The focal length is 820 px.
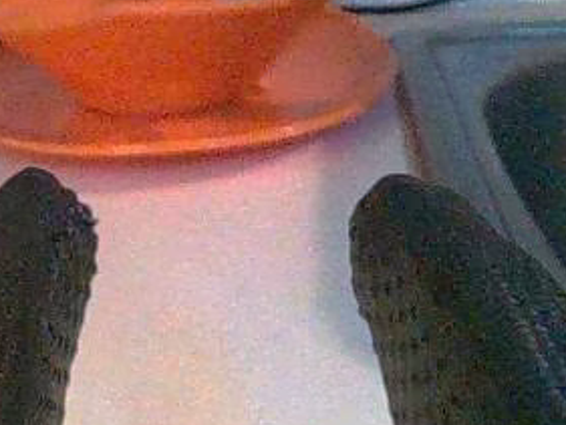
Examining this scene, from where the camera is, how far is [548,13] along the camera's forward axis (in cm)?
50.6

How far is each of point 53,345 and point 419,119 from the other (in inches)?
11.88

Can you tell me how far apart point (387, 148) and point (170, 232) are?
0.344 feet

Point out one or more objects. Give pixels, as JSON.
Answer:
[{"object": "orange dishes", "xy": [158, 41]}]

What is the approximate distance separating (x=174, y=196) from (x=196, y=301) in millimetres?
74

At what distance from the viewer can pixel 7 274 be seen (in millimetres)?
74

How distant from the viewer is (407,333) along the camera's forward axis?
0.286 feet

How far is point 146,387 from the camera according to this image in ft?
0.668

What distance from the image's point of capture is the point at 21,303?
72 millimetres

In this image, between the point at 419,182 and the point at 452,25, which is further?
the point at 452,25

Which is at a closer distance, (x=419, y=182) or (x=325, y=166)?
(x=419, y=182)

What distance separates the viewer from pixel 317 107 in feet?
1.178

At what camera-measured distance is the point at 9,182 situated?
0.309ft

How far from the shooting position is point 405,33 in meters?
0.482

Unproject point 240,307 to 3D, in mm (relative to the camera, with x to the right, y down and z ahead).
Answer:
(-12, 27, 236)

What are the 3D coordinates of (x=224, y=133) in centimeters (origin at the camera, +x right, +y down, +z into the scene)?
(-2.5, -3.3, 34.4)

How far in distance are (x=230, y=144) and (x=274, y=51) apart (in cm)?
7.1

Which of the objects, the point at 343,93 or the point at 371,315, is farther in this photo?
the point at 343,93
